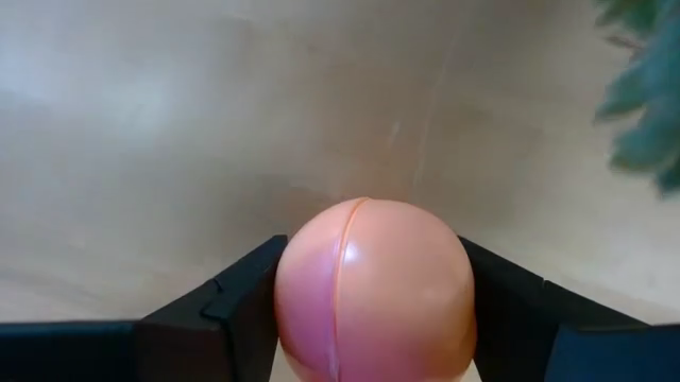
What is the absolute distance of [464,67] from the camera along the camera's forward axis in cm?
10.8

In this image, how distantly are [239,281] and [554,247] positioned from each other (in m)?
0.112

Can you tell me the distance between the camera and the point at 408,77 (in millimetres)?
108

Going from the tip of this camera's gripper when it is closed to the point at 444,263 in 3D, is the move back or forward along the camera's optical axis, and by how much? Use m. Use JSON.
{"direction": "back", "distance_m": 0.031}

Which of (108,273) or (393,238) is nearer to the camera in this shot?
(393,238)

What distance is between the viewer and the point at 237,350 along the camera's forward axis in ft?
0.209

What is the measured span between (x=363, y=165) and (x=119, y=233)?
89 millimetres

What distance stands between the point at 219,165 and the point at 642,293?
164 millimetres

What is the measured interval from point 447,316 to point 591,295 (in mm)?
91

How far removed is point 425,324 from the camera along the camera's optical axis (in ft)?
0.241

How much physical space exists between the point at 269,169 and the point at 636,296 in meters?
0.146

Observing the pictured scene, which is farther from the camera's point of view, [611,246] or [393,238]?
[611,246]

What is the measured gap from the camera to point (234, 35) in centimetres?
10.5

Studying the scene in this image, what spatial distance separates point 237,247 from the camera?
12.3cm

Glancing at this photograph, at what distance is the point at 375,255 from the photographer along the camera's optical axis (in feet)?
0.252

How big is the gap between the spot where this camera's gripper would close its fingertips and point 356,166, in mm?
30

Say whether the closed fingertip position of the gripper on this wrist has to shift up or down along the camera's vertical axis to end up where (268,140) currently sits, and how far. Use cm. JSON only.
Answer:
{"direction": "up", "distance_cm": 3.7}

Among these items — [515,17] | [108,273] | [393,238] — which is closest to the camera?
[393,238]

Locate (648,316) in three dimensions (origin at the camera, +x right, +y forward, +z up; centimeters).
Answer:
(11.9, 13.3, -4.8)

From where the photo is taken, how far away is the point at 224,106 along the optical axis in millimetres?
110

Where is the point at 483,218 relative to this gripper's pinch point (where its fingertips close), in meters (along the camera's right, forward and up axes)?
(0.040, 0.012, 0.011)

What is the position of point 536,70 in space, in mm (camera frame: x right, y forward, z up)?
(61, 108, 39)

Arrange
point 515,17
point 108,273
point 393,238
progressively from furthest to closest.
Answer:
point 108,273
point 515,17
point 393,238

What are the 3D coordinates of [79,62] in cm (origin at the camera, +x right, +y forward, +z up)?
(-8.2, 10.6, 4.1)

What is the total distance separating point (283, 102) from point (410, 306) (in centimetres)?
7.3

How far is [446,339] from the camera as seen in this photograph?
7.5cm
